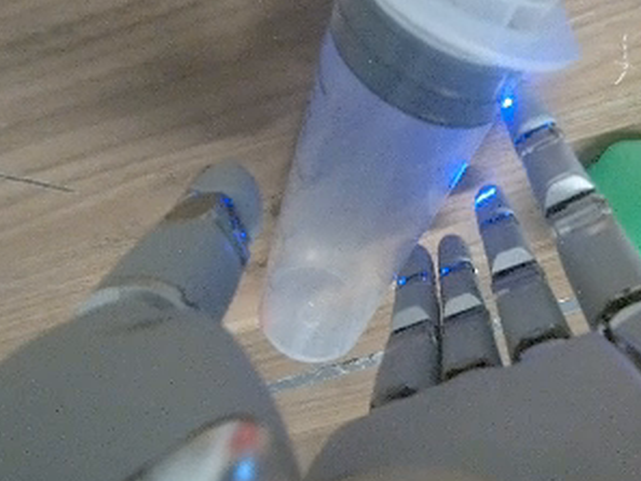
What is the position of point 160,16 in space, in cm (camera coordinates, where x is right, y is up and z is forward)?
(-4.2, 5.8, 15.5)

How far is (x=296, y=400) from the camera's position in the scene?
37.0 centimetres

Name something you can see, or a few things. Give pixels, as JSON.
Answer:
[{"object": "syringe", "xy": [398, 134]}]

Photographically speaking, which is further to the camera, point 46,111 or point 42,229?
point 42,229

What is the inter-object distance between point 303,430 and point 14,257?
0.250 meters

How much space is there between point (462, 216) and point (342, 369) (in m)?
0.166

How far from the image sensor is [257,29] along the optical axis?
155 millimetres

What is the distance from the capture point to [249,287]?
0.256 metres

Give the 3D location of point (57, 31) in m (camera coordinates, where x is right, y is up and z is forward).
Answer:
(-0.069, 0.053, 0.160)

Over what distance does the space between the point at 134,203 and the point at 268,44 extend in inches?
3.43

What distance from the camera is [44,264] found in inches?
9.48

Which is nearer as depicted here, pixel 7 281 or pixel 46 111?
pixel 46 111

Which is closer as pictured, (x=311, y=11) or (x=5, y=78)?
(x=311, y=11)

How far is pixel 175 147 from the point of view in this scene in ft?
0.626

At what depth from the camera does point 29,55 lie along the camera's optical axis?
0.166 meters

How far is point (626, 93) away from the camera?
163 mm

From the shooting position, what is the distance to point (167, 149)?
19.2cm

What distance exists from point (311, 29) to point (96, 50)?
62 mm
